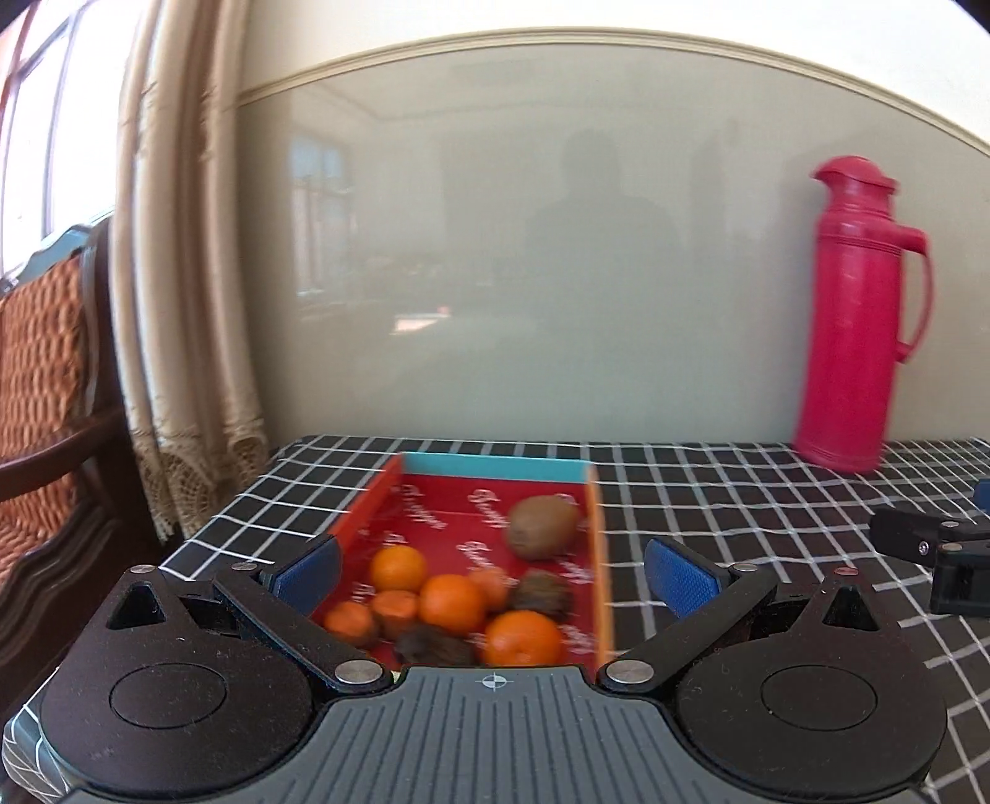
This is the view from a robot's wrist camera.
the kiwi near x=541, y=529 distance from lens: 32.0 centimeters
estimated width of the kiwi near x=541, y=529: 5.1 centimeters
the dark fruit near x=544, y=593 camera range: 26.8 centimeters
